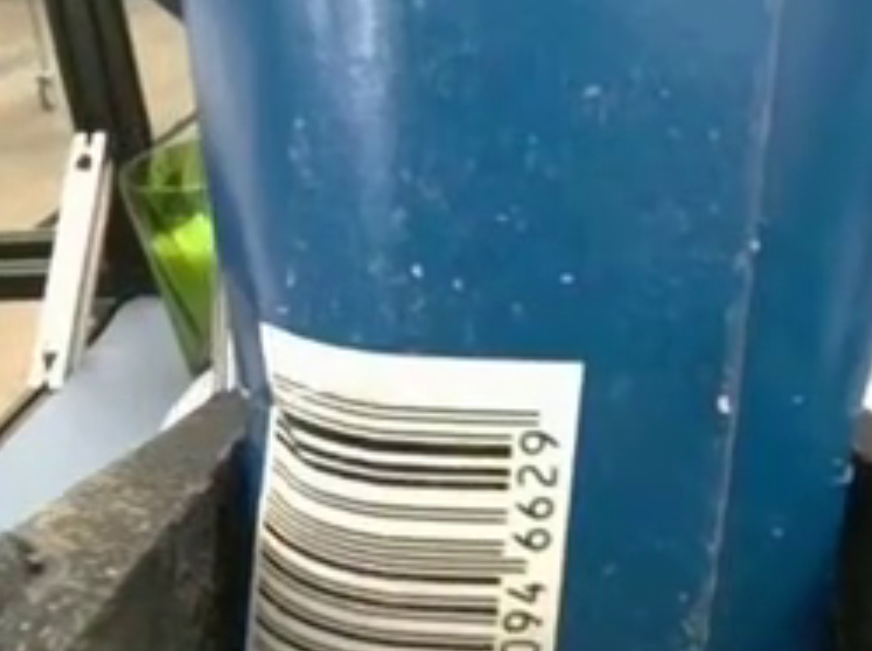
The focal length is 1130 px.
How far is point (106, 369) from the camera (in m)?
0.61
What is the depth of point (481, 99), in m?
0.07
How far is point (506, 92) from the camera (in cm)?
7.3
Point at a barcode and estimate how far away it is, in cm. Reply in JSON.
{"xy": [400, 565], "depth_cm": 7.9}
